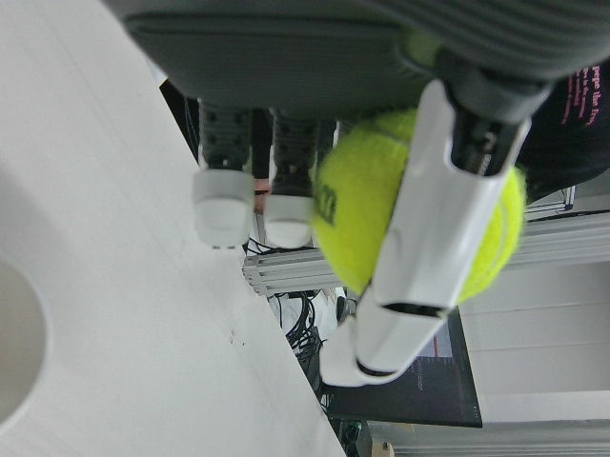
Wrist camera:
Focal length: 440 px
More than 200 millimetres between the camera and the ball at column 363, row 218? (yes/no)
no

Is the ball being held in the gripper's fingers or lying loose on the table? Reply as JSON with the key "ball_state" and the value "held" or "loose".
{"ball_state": "held"}

So how far away from us is pixel column 132, row 77 in this picture?
487 millimetres

Please verify whether the lens is less than 1900 millimetres from pixel column 297, row 384. (yes/no)
yes

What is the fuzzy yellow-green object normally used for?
It is normally hit back and forth with rackets in a game of tennis.

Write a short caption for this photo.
Robot hand gripping a tennis ball

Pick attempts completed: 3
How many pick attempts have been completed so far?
3 pick attempts

